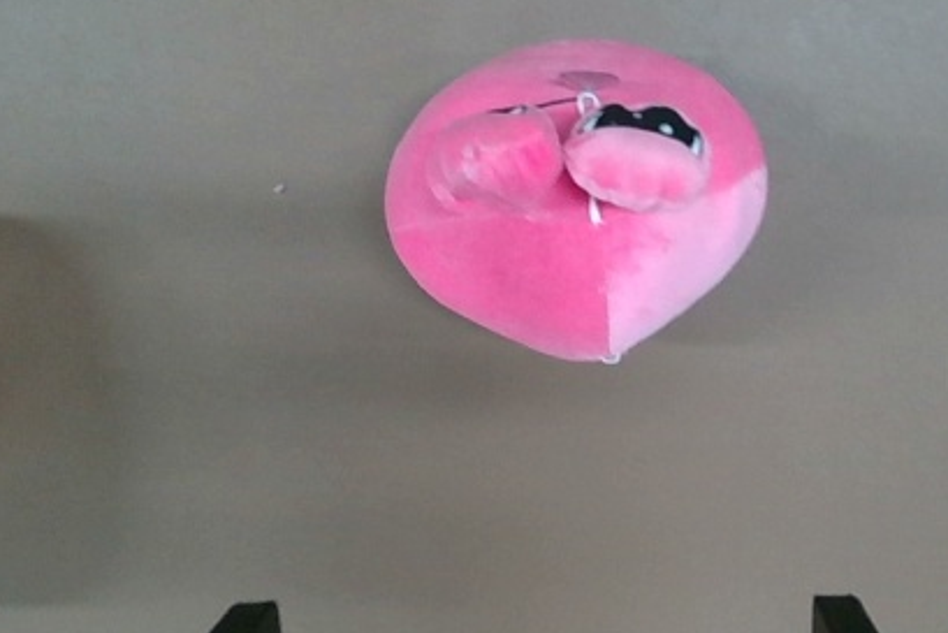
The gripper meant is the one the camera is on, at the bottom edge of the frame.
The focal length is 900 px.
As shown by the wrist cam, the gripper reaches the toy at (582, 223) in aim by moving up.
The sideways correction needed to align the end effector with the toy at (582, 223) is 0.1 in to the right.
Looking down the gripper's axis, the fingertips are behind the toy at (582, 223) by 8.3 in.
